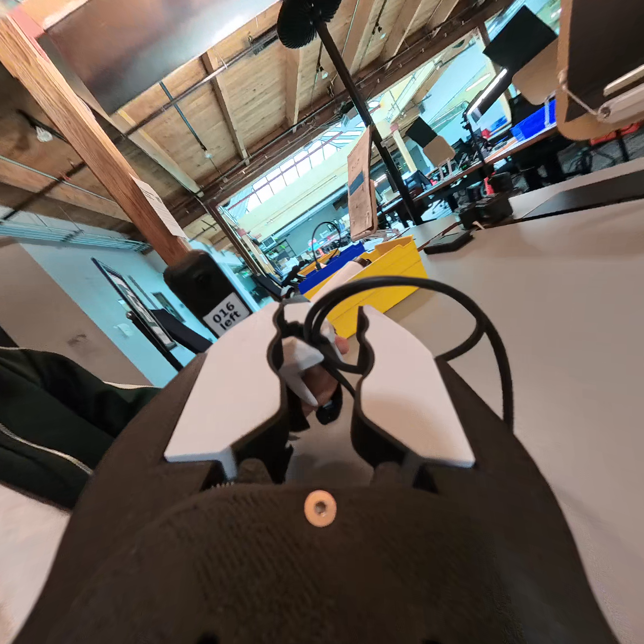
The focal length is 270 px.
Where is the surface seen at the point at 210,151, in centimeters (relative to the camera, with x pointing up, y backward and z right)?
(312.8, -496.5, -204.9)

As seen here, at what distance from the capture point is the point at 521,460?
0.064 metres

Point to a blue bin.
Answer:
[324,275]

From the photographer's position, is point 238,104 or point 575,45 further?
point 238,104

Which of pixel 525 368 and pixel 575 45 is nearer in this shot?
pixel 525 368

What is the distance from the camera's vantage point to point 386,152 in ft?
5.141

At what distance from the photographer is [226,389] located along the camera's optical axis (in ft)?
0.263

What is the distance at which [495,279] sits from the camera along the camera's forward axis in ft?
1.326

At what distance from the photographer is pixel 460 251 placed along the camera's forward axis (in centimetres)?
60.9

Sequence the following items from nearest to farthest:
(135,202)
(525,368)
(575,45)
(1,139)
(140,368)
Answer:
(525,368), (575,45), (135,202), (1,139), (140,368)

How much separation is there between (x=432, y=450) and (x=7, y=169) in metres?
4.482

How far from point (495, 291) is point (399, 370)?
366 millimetres

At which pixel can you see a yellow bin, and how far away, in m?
(400, 261), 0.531 m

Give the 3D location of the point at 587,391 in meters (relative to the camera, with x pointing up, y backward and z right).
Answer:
(-0.049, -0.191, 0.188)

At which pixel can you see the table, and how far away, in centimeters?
(540, 313), 28.8 centimeters

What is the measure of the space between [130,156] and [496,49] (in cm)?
438.5

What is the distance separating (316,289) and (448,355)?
1.837 ft

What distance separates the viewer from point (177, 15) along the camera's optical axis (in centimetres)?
177.0

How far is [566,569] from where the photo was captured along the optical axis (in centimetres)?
4.7

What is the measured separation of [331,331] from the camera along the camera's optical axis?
16.1 cm
